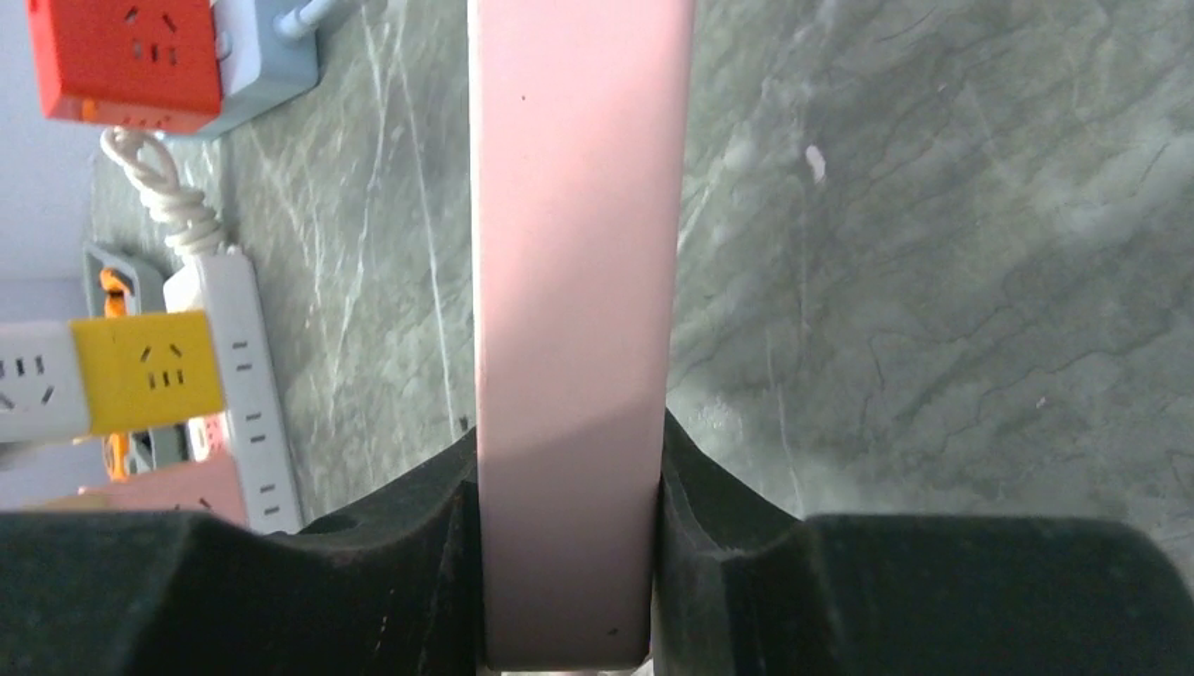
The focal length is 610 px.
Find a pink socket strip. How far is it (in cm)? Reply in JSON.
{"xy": [577, 62], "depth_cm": 7.2}
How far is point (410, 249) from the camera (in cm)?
24.9
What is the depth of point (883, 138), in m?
0.13
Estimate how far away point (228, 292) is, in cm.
35.1
